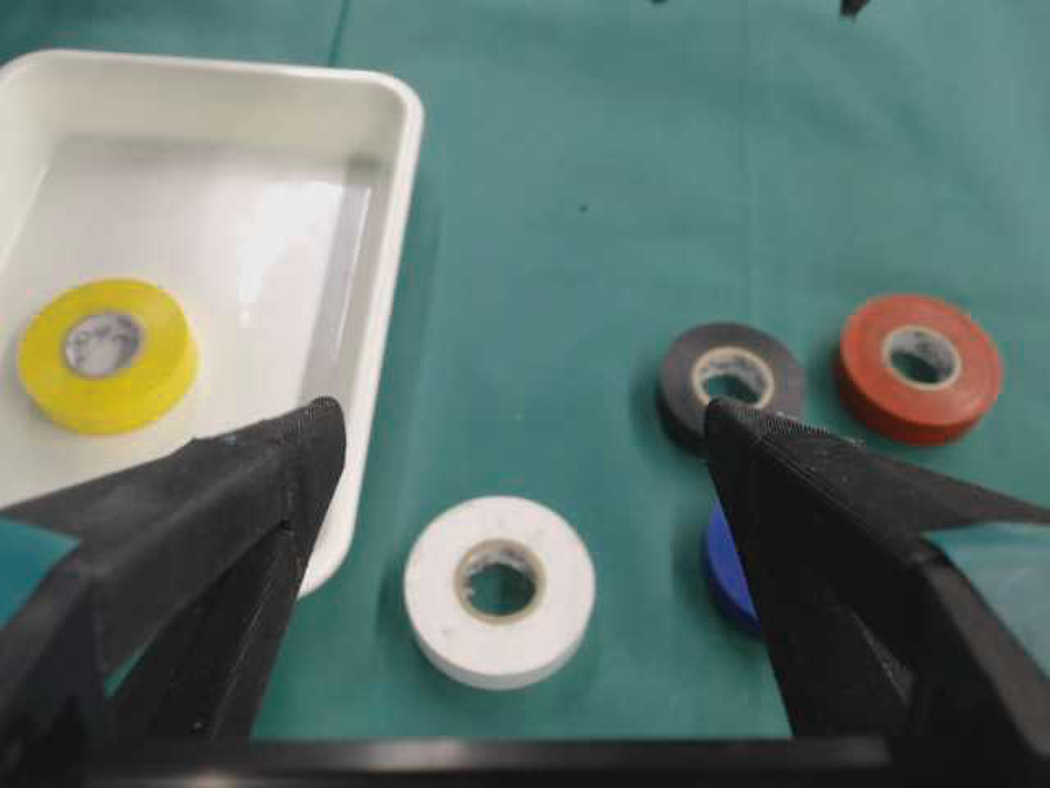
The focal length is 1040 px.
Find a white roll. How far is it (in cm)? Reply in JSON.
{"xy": [489, 652], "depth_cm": 40.1}
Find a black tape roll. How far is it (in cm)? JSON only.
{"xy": [752, 365], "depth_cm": 48.1}
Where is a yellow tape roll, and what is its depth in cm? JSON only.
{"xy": [107, 357], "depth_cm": 47.1}
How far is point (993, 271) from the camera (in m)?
0.537
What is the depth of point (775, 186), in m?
0.564
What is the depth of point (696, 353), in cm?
48.1
